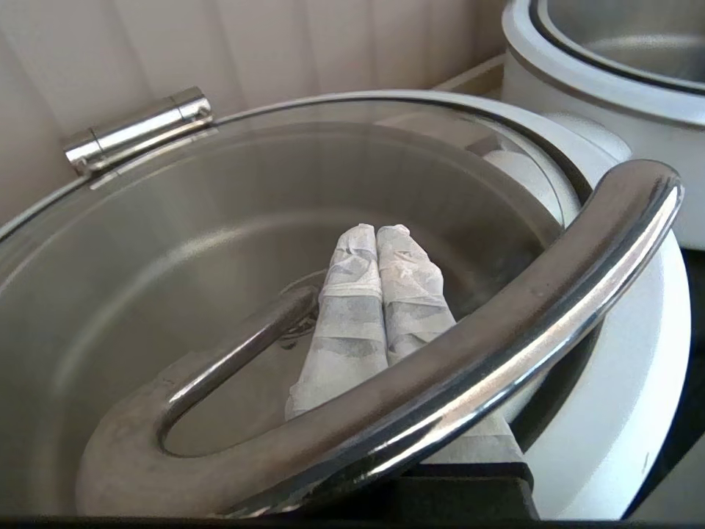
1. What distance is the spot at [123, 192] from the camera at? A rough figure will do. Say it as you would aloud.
three hundred nine millimetres
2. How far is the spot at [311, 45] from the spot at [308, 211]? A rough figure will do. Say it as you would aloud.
two hundred ten millimetres
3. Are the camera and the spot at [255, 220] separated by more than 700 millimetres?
no
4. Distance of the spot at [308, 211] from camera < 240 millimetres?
no
